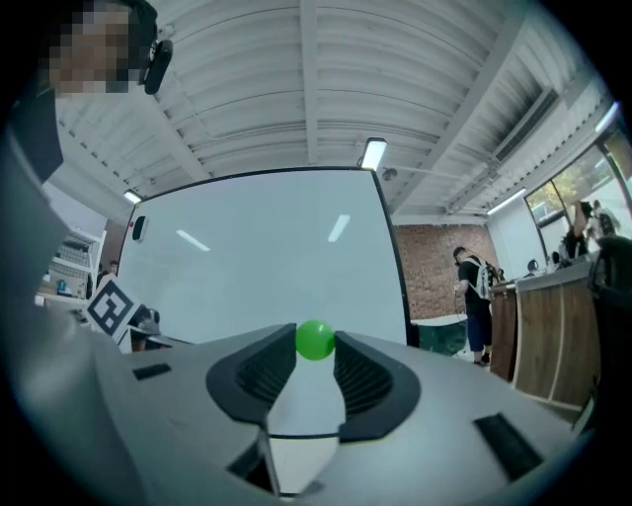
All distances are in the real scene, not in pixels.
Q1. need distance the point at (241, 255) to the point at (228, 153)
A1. 1.85 m.

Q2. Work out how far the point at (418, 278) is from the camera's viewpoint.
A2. 2.58 m.

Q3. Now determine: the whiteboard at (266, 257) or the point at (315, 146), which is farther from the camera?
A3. The point at (315, 146).

